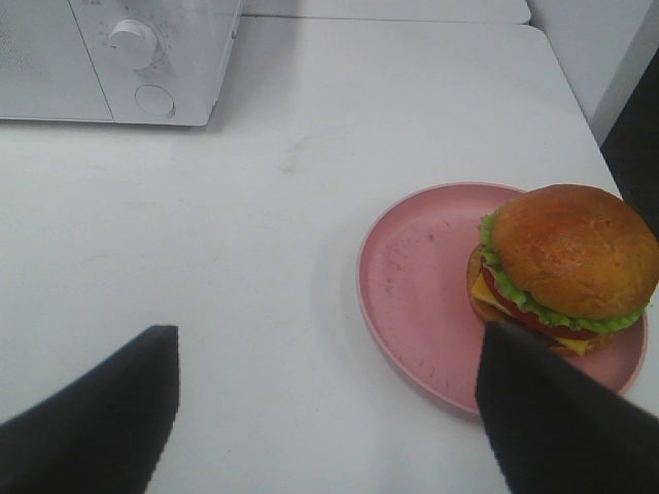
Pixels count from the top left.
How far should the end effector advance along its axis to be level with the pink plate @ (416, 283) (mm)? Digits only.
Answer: 260
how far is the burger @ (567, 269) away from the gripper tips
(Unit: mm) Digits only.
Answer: 233
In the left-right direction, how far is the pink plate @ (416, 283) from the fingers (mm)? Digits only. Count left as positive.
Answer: -74
